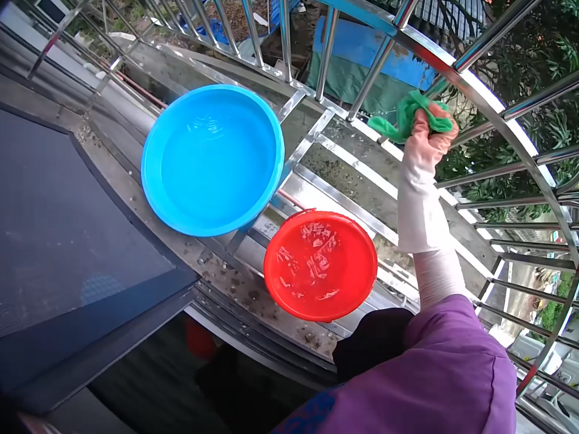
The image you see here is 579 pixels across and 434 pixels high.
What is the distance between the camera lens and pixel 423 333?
0.216m

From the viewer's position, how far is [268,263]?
15.96 inches

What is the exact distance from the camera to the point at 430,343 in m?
0.184

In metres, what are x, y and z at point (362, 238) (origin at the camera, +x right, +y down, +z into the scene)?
(0.133, 0.041, 0.413)

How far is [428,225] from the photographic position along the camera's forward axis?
28.9 centimetres

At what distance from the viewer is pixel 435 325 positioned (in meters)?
0.208

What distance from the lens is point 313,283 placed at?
479 mm

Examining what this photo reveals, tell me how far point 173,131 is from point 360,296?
529 mm

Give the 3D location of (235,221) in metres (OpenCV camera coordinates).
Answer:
(-0.109, 0.010, 0.469)

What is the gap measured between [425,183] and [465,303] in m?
0.181

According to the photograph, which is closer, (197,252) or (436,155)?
(436,155)

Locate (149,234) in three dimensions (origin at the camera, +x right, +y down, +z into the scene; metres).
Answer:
(-0.371, 0.051, 0.541)

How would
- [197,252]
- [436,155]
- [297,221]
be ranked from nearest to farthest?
[436,155] < [297,221] < [197,252]

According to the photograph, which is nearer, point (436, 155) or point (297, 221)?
point (436, 155)

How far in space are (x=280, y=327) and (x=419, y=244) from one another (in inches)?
16.35

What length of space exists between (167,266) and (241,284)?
0.191 m

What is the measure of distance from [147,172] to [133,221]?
14.7 cm

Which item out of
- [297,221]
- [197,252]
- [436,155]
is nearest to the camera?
[436,155]

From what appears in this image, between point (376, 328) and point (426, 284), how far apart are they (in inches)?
3.95

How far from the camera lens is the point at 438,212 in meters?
0.291

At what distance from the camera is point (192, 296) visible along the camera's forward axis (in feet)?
1.766

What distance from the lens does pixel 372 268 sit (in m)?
0.401
